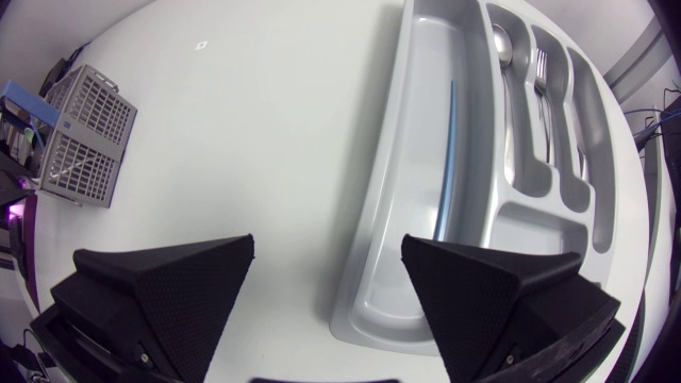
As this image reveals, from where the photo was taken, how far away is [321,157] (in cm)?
20.2

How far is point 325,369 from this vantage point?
0.503 feet

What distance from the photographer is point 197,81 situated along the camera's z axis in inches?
9.63

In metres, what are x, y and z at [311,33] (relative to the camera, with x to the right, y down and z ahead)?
(-0.023, -0.170, 0.246)

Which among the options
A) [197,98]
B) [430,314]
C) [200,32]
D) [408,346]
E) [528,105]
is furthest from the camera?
[200,32]

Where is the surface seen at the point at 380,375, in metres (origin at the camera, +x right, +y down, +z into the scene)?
(0.041, 0.161, 0.148)

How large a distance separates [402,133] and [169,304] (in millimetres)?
196

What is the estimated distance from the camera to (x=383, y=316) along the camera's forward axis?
0.160 m

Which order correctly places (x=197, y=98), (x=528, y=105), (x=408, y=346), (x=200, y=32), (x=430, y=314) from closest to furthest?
(x=430, y=314) → (x=408, y=346) → (x=528, y=105) → (x=197, y=98) → (x=200, y=32)

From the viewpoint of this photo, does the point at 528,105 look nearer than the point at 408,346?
No

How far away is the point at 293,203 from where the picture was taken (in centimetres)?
19.3

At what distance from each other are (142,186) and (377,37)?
0.315m

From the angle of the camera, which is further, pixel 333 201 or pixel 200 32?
pixel 200 32

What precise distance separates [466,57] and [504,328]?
266 millimetres

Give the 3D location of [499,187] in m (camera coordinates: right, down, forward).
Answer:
(0.115, 0.006, 0.136)

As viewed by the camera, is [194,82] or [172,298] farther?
[194,82]

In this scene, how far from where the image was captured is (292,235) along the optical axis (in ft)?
0.612

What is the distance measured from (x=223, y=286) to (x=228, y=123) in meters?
0.186

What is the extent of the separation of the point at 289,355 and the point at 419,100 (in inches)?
9.95

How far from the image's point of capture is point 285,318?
0.554 ft

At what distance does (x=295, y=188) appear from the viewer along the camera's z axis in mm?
197

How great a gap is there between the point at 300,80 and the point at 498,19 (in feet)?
0.824

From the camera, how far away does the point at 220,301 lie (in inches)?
2.76
